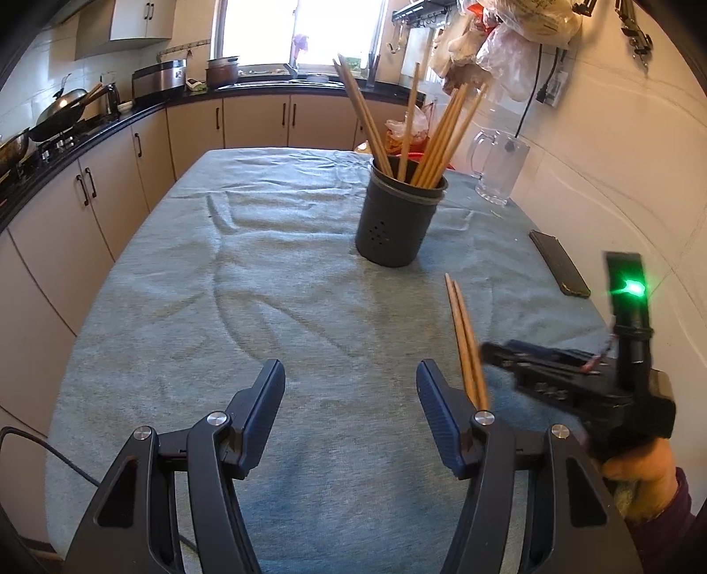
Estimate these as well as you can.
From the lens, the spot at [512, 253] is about 37cm away.
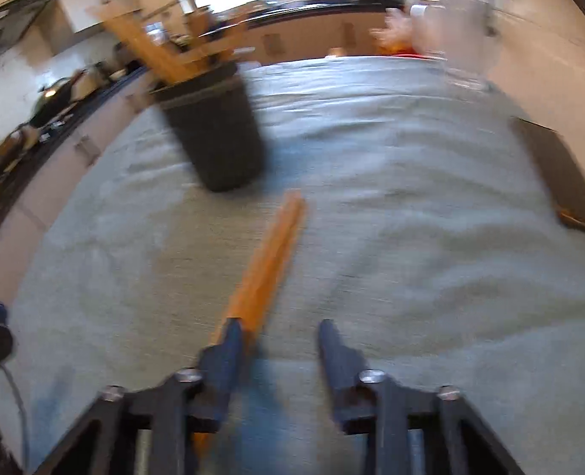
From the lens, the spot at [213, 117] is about 16cm away.
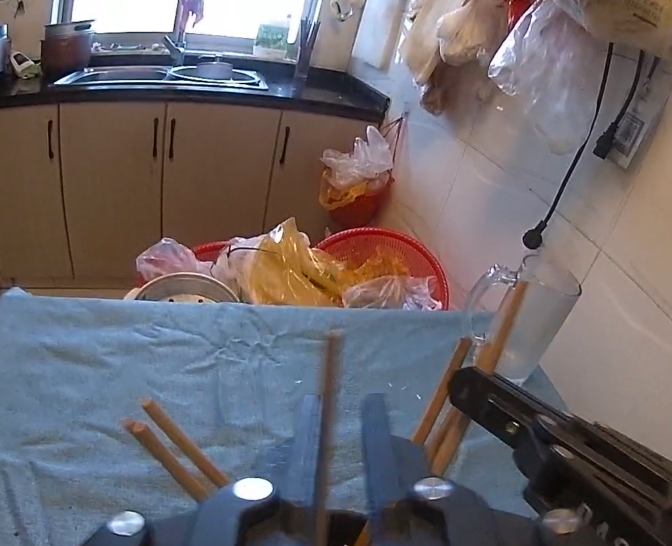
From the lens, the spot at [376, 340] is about 50cm away.
